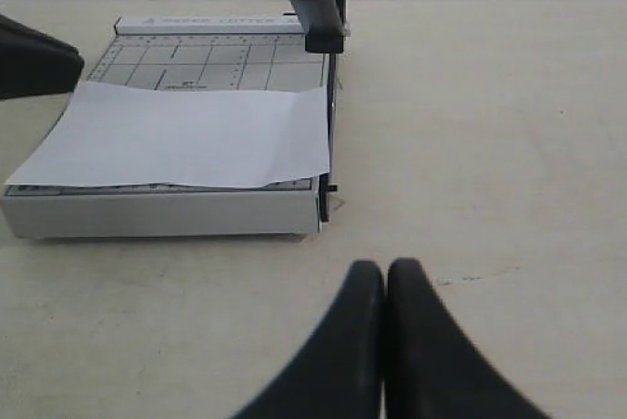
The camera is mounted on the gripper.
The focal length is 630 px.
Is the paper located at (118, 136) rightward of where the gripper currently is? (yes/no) no
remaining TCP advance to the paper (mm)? 278 mm
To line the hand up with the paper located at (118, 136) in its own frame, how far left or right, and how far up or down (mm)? left by 167 mm, down by 66 mm
